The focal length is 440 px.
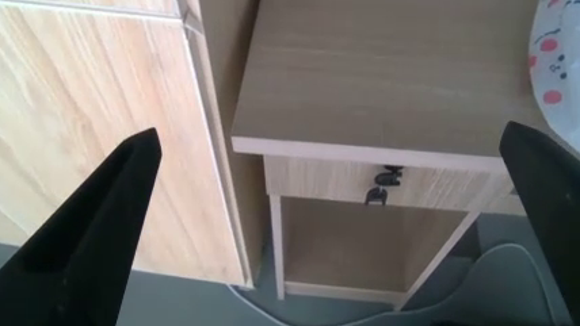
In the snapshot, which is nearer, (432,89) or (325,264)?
(432,89)

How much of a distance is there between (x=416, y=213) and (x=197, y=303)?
560mm

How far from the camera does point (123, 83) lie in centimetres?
47.9

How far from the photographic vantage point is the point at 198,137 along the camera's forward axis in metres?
0.543

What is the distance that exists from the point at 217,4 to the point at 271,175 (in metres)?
0.207

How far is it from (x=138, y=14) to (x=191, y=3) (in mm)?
48

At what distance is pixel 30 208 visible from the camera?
0.821m

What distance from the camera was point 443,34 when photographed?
1.814 feet

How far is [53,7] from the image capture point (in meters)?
0.404

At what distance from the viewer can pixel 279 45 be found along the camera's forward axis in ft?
1.760

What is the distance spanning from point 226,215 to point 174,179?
0.388 ft

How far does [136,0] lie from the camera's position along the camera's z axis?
0.383 m

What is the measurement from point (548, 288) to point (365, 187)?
83.2 centimetres

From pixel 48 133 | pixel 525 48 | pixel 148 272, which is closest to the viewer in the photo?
pixel 525 48

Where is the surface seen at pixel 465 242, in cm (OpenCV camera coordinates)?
(45.4, 20.8, 116.7)

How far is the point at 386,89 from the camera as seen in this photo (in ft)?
1.642

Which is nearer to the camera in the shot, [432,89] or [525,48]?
[432,89]

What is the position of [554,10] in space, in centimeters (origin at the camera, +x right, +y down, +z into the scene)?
(29.1, -16.8, 49.2)

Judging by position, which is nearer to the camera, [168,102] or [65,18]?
[65,18]

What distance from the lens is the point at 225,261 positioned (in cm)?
90.0

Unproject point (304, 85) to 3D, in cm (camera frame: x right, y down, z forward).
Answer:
(1.6, -8.5, 50.1)

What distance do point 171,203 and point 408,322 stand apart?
0.658m

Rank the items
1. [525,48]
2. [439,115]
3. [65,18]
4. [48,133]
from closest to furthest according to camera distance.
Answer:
[65,18] < [439,115] < [525,48] < [48,133]
